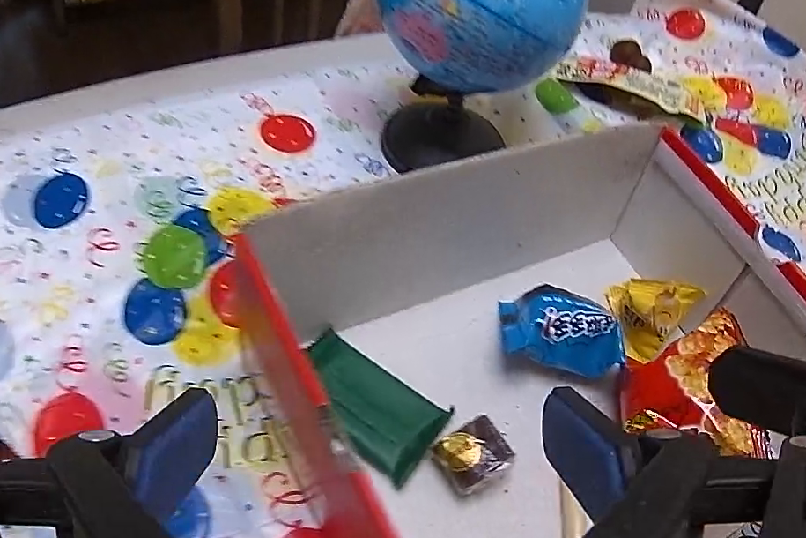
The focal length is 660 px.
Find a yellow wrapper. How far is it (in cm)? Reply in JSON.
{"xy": [653, 307], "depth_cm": 37.4}
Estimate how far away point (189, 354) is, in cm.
36.1
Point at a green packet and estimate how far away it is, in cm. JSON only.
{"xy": [380, 404], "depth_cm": 34.5}
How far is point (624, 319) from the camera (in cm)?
40.8
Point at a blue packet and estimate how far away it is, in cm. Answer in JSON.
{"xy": [556, 329], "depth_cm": 35.7}
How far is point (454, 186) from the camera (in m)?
0.34
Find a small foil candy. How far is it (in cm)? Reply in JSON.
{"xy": [474, 454], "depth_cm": 31.5}
